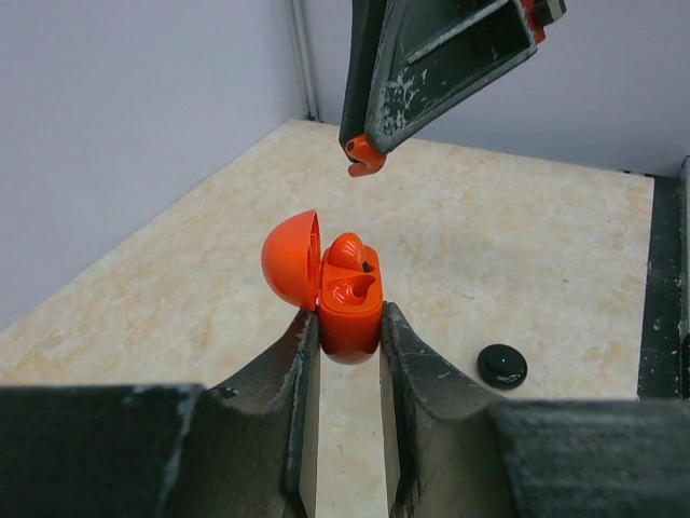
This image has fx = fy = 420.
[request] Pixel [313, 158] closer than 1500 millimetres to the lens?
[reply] Yes
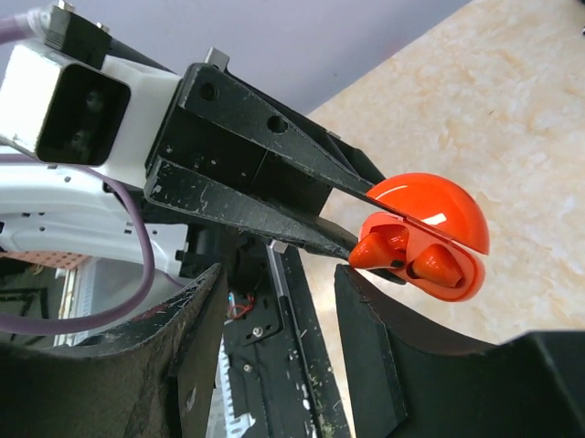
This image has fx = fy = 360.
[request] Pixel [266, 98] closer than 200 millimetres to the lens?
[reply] Yes
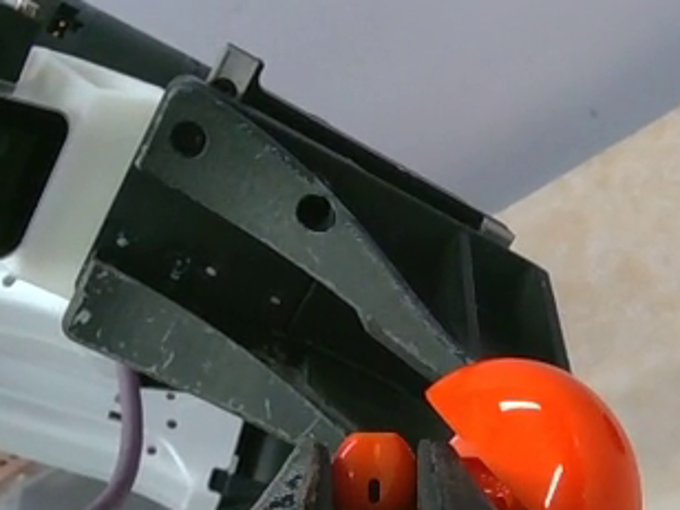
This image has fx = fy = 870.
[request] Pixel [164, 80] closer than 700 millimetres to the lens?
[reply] Yes
